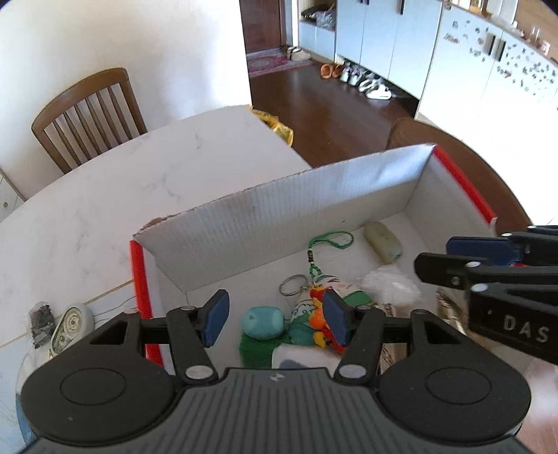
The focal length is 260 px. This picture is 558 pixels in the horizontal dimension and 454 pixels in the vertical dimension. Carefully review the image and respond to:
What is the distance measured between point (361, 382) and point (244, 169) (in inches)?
12.69

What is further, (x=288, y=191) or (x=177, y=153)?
(x=177, y=153)

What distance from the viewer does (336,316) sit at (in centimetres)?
10.9

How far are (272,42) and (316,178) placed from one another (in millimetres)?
2970

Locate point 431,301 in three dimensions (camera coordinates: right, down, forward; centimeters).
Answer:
(16.2, 7.2, 23.2)

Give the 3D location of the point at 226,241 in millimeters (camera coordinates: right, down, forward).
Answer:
(-41, 7, 212)

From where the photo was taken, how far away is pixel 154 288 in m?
0.16

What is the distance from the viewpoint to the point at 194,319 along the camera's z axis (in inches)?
3.88

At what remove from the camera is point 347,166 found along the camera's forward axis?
19.6 centimetres

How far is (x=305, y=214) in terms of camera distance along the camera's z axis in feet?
0.74

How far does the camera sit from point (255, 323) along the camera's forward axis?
0.21m

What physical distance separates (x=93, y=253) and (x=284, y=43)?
3.01 metres

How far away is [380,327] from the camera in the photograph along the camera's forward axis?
0.269 feet

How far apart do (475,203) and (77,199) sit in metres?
0.53

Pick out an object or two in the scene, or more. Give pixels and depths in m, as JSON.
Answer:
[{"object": "white gadget", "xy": [71, 322], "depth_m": 0.219}, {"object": "box", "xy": [279, 217], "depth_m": 0.216}]

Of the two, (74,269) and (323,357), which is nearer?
(323,357)

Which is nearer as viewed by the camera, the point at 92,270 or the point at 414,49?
the point at 92,270

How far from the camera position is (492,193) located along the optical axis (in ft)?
0.97
